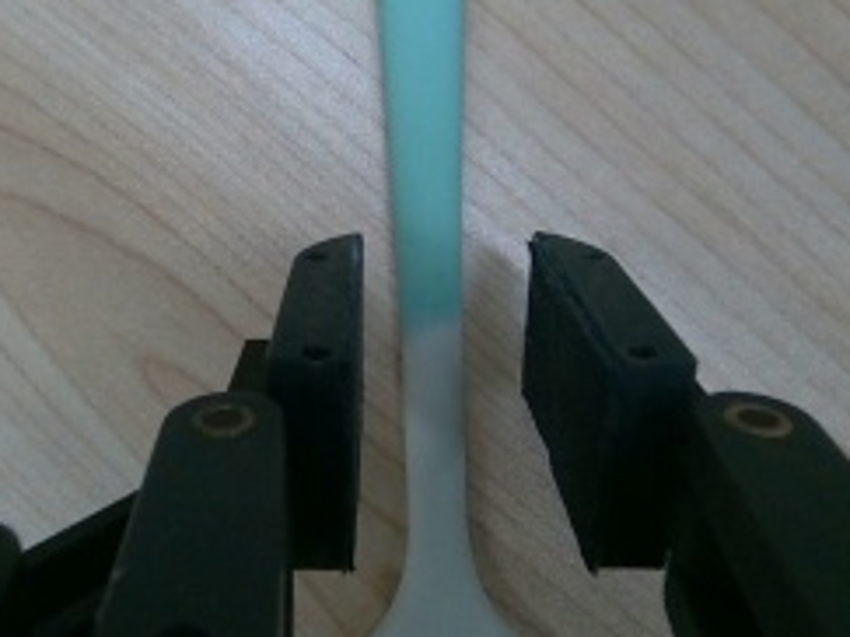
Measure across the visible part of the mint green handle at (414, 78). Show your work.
Real span ≈ 1.2 cm
Edges: (386, 78), (463, 78)
Span in pixels = 463 - 386 = 77 px
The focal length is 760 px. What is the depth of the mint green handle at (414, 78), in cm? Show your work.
Distance from the camera = focal length * real span / span in pixels = 760 * 1.2 / 77 = 11.8 cm
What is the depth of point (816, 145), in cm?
12.6
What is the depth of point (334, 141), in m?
0.12
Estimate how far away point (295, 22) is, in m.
0.12
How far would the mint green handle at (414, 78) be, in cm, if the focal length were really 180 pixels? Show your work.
Distance from the camera = focal length * real span / span in pixels = 180 * 1.2 / 77 = 2.8 cm
